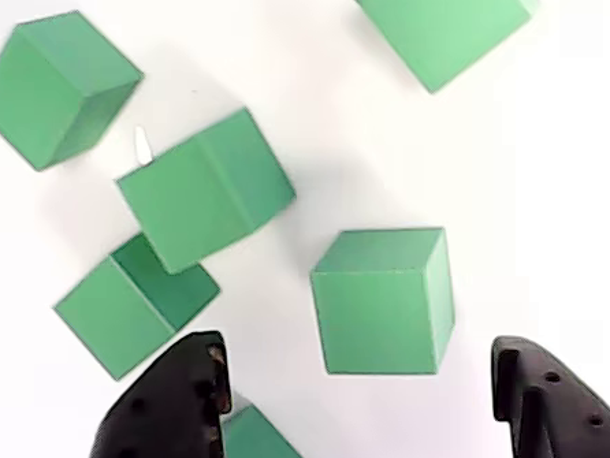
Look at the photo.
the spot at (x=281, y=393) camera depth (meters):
0.179
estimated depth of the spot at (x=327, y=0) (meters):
0.138
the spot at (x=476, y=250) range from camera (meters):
0.149
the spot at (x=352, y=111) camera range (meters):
0.145
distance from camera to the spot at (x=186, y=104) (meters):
0.154
